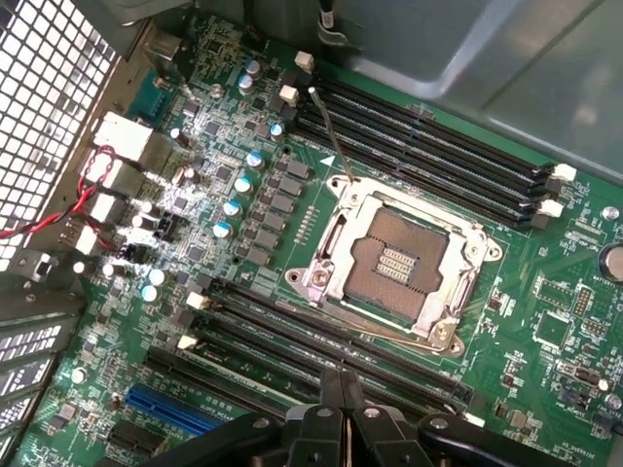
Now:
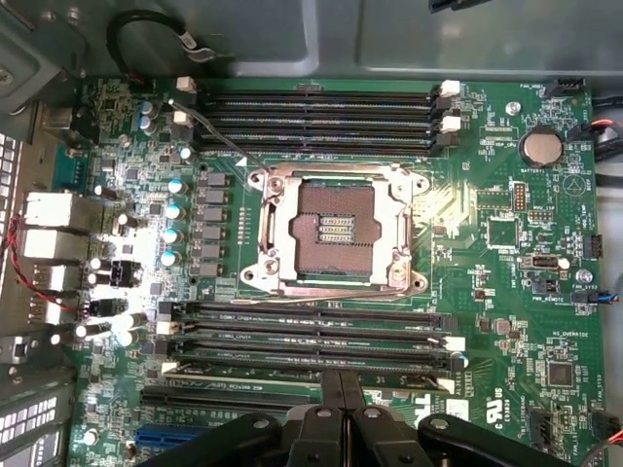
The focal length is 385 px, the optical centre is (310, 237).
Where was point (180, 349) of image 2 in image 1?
[203, 327]
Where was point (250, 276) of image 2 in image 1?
[294, 278]
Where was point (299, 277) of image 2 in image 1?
[344, 298]
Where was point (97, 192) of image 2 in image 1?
[173, 134]
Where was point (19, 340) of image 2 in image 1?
[46, 258]
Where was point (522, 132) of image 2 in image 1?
[608, 240]
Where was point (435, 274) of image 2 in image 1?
[473, 345]
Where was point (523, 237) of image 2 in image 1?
[569, 342]
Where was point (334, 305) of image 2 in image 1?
[366, 338]
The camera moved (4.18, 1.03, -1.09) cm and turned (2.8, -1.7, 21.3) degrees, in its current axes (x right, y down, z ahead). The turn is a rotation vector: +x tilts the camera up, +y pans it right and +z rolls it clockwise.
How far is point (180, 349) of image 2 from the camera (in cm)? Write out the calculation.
Match in image 1: (203, 327)
Lens distortion: small
Without the rotation = (203, 327) rotated by (-2.8, 1.7, -21.3) degrees = (257, 377)
Parallax in x = 257 - 180 = 77 px
Pixels from centre = 257 - 310 = -53 px
Depth = (focal length * move right - pixels from centre * move ahead) / parallax = (385 * 4.18 - (-53) * (-1.09)) / 77 = (1609.3 - 57.77) / 77 = 1551.53 / 77 = 20.1 cm
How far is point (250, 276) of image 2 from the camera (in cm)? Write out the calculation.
Match in image 1: (294, 278)
Lens distortion: small
Without the rotation = (294, 278) rotated by (-2.8, 1.7, -21.3) degrees = (325, 298)
Parallax in x = 325 - 250 = 75 px
Pixels from centre = 325 - 310 = 15 px
Depth = (focal length * move right - pixels from centre * move ahead) / parallax = (385 * 4.18 - 15 * (-1.09)) / 75 = (1609.3 - (-16.35)) / 75 = 1625.65 / 75 = 21.7 cm
